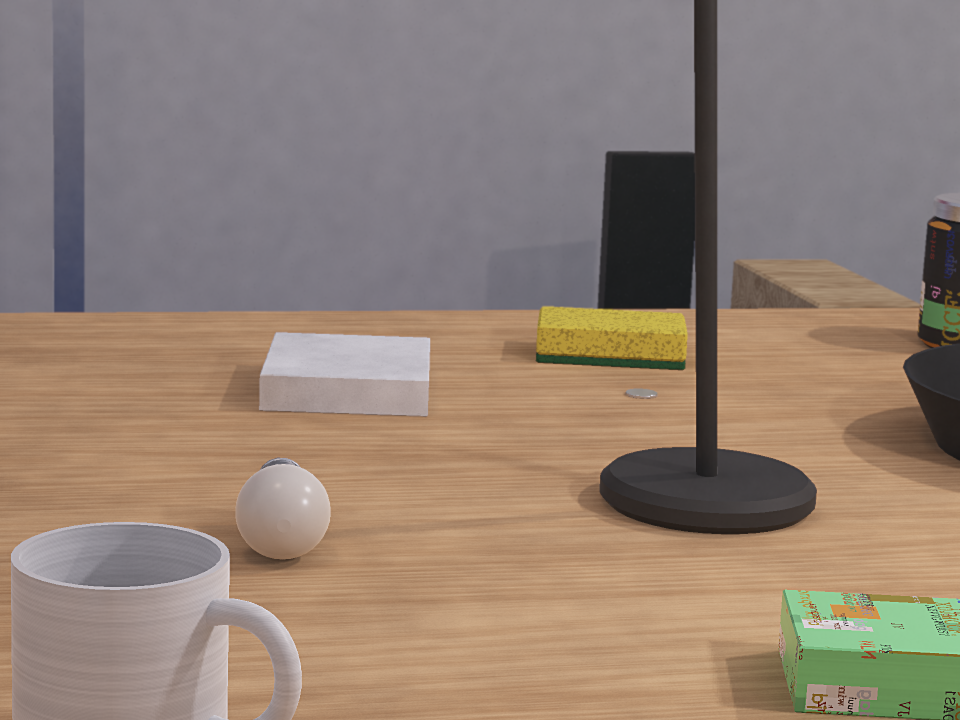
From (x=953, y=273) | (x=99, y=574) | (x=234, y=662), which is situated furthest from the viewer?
(x=953, y=273)

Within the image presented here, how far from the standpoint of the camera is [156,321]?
158.2 cm

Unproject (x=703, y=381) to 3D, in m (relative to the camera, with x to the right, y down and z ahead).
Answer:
(0.121, 0.012, 1.137)

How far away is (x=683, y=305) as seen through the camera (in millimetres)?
4102

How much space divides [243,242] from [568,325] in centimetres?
330.1

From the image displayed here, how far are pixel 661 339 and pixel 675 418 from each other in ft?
0.46

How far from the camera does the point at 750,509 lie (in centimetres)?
111.2

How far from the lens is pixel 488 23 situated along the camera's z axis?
4.56m

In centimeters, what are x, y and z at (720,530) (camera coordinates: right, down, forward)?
(12.7, 9.0, 111.3)

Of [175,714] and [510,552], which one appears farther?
[510,552]

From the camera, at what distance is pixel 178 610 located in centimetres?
76.1

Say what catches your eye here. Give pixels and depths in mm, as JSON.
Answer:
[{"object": "box", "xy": [346, 375], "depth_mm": 1331}, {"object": "sponge", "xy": [611, 338], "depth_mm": 1489}]

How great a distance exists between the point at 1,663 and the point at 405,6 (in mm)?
3783

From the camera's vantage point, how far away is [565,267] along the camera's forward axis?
465.0 cm

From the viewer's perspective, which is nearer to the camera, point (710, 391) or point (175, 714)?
point (175, 714)

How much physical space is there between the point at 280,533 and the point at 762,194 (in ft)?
11.93

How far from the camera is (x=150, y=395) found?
4.461 ft

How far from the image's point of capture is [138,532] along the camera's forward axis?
0.82 metres
